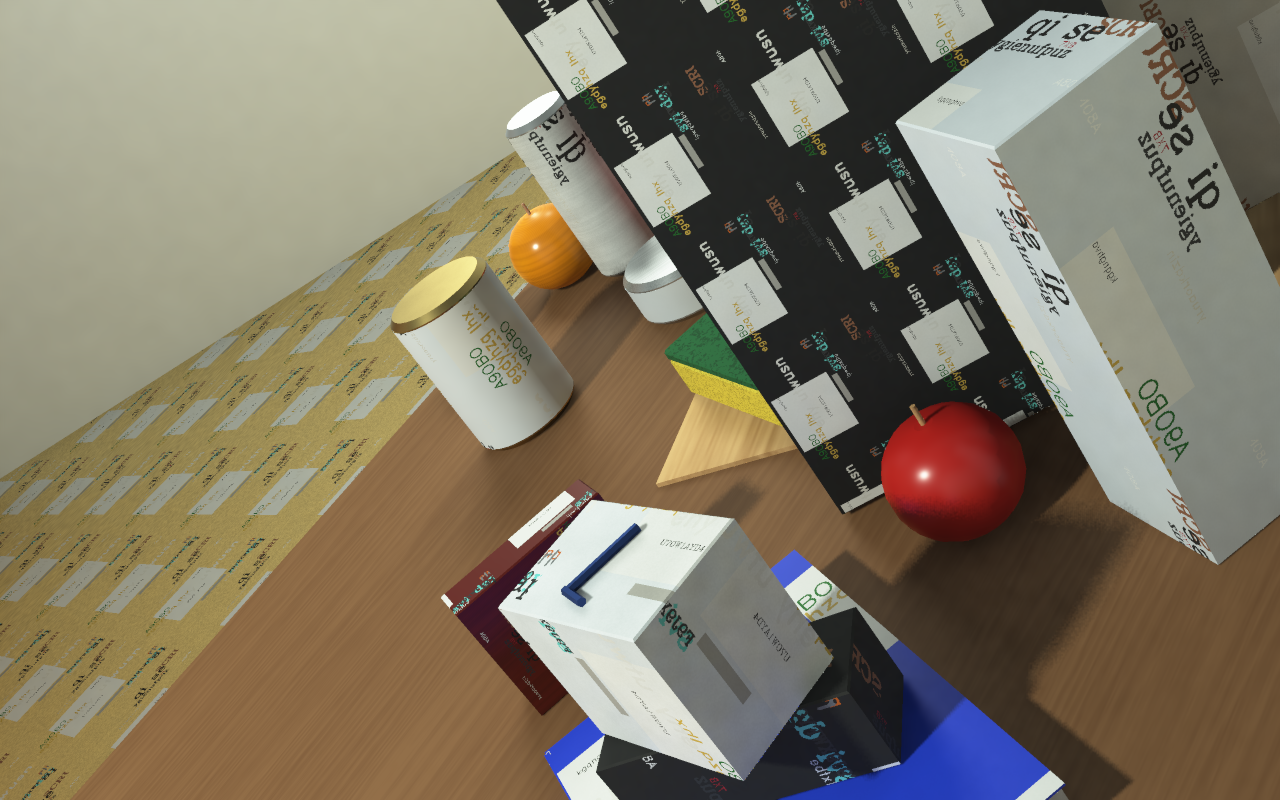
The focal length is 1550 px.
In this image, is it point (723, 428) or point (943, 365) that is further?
point (723, 428)

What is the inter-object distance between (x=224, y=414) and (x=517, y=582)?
3294mm

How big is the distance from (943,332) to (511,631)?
24.4cm

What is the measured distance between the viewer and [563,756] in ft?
2.208

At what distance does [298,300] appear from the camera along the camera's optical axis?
14.129 feet

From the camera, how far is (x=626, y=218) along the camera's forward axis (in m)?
1.107

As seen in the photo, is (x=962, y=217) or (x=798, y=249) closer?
(x=962, y=217)

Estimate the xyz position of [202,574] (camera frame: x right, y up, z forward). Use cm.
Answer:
(-88.2, -35.2, 311.5)

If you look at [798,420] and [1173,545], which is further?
[798,420]

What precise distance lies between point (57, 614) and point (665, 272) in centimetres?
280.1

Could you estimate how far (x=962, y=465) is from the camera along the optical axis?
634mm

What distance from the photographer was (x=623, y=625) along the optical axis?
0.511m

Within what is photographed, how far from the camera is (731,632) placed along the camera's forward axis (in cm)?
52.6

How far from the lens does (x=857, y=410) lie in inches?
27.71

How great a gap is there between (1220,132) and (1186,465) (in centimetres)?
23.4

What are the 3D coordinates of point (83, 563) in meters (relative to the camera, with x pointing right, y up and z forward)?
(-1.290, -0.379, 3.582)

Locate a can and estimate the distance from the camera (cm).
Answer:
[483,353], 96.5 cm

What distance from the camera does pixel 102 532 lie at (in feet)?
12.078
